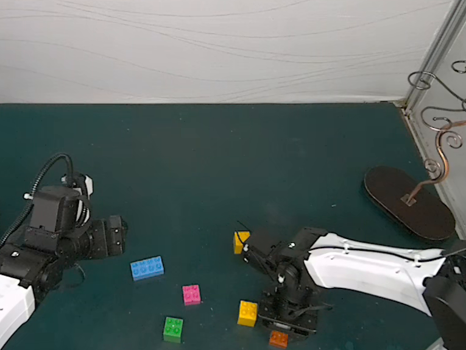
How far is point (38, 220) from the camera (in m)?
0.625
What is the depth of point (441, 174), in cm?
90.5
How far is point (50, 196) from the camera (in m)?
0.625
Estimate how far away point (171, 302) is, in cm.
88.5
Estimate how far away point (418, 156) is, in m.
1.146
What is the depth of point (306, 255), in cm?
62.4
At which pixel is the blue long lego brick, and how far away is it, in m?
(142, 269), 0.916 m
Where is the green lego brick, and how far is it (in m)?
(173, 327), 0.818 m
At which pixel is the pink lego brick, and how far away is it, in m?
(192, 292), 0.881 m
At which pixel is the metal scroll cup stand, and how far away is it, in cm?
(452, 119), 81.4 cm
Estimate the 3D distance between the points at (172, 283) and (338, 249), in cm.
40.9
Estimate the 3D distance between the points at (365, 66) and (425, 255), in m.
0.775
